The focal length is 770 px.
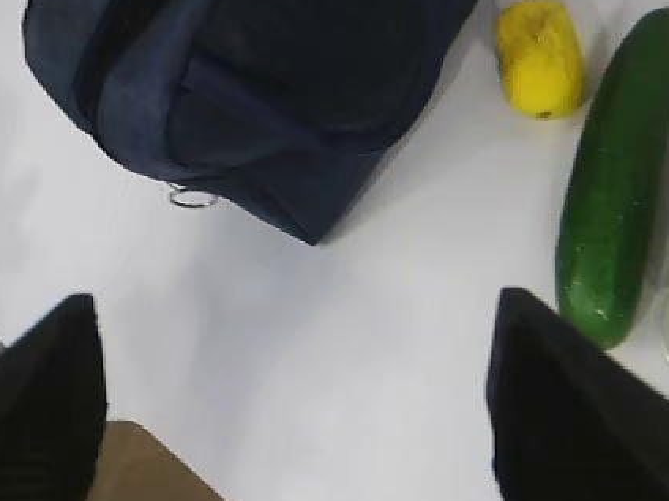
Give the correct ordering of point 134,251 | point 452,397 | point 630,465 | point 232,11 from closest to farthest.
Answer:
point 630,465
point 232,11
point 452,397
point 134,251

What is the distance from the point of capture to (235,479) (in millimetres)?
483

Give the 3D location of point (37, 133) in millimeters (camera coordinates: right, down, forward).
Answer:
(-255, -101, 650)

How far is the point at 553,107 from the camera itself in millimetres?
407

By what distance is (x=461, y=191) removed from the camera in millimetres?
448

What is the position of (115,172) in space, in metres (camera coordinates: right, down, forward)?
(-0.170, -0.060, 0.591)

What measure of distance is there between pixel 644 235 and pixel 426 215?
126 millimetres

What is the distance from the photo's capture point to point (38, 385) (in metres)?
0.093

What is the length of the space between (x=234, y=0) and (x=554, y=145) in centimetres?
19.7

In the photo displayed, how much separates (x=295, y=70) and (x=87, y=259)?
299mm

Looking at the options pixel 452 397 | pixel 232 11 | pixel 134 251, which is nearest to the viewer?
pixel 232 11

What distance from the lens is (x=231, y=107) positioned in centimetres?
34.8

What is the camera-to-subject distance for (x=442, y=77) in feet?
1.538

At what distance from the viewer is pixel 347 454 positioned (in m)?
0.450

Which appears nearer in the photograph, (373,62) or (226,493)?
(373,62)

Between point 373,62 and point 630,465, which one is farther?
point 373,62

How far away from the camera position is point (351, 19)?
36.6cm

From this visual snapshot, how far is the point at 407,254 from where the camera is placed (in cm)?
45.7

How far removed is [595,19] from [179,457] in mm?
366

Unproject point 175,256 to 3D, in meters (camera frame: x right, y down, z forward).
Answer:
(-0.112, 0.004, 0.543)

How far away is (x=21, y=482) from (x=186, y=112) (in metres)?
0.267

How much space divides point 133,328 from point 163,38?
0.267 m

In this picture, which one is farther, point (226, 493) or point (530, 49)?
point (226, 493)
